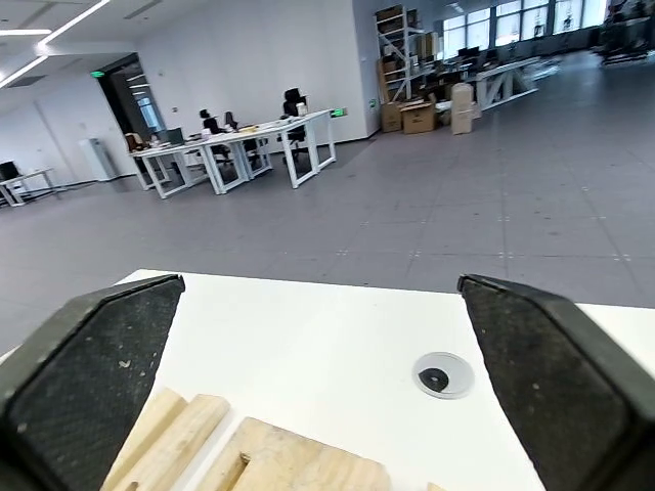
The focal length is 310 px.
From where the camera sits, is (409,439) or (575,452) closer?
(575,452)

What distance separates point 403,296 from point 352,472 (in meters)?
0.247

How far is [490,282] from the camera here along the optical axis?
0.268 feet

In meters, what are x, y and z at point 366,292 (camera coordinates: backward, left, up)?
(-0.460, -0.065, -0.038)

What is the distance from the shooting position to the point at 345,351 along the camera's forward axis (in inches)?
14.61

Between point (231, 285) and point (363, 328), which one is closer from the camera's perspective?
point (363, 328)

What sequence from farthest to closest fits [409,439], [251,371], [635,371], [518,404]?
[251,371] → [409,439] → [518,404] → [635,371]

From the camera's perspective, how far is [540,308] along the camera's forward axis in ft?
0.207

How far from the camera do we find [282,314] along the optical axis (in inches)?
18.00

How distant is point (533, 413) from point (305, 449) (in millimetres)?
231

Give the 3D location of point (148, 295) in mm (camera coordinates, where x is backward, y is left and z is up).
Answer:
(-80, 45, -7)

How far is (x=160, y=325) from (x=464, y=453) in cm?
26.5

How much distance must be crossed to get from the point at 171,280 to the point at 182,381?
35.0 cm

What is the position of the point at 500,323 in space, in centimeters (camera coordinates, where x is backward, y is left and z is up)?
(-7.6, -4.3, -1.4)

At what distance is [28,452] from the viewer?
4.7 cm

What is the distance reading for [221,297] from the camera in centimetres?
53.7

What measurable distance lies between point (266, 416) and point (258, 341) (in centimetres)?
11.9

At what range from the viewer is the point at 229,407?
330 millimetres

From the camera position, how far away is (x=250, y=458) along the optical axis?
25.8cm

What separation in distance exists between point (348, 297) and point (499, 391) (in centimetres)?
38.1

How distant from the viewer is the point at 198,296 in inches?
21.98

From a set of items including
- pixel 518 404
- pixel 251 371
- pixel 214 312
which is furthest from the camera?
pixel 214 312

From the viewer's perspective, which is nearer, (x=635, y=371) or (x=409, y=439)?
(x=635, y=371)
